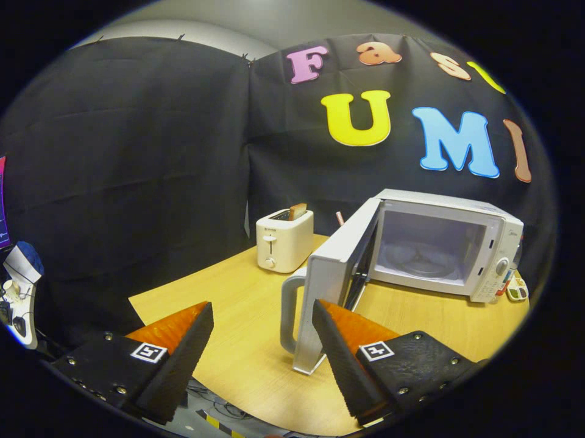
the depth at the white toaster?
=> The distance between the lens and the white toaster is 520 mm.
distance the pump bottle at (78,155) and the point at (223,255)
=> I don't see the pump bottle anywhere in the frame.
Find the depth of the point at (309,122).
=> The point at (309,122) lies at roughly 850 mm from the camera.
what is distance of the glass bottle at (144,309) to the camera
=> This image doesn't seem to have a glass bottle in it.
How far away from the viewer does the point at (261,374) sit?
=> Looking through the camera, the point at (261,374) is about 218 mm away.
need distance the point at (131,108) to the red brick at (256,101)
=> I can't answer that: there isn't a red brick in the photo.
